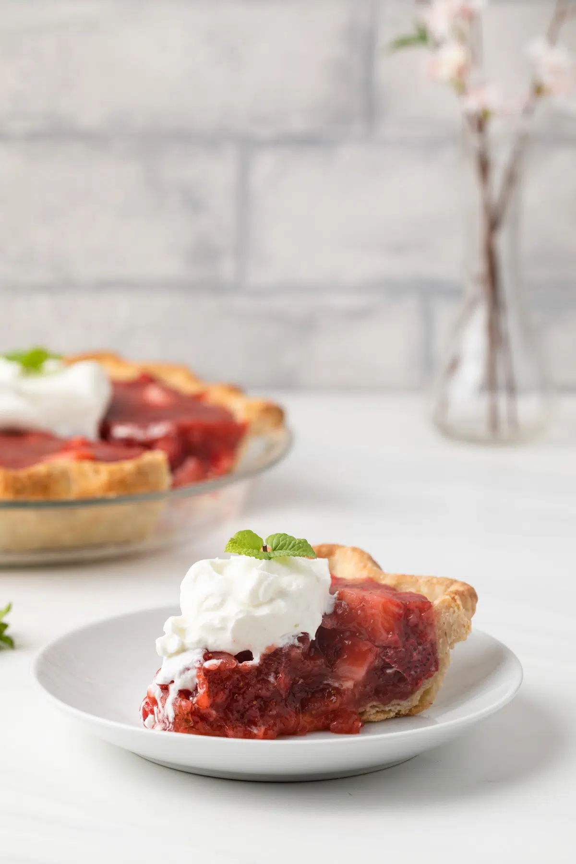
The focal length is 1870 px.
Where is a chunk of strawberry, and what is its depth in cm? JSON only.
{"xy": [373, 610], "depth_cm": 70.5}
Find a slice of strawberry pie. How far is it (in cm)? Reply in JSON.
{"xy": [301, 643], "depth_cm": 68.9}
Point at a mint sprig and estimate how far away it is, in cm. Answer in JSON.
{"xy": [270, 547], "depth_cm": 71.6}
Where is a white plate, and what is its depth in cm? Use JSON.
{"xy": [130, 664], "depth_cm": 73.0}
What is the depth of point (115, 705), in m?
0.696
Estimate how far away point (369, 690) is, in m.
0.699
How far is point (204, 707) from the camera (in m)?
0.669
